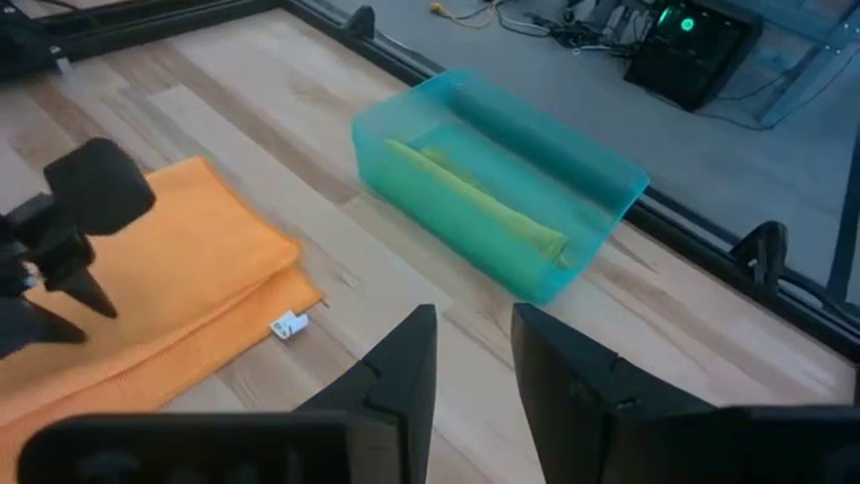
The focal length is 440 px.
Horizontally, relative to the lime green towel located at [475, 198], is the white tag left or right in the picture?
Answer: left
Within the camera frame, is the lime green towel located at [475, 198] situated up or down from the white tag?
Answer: up
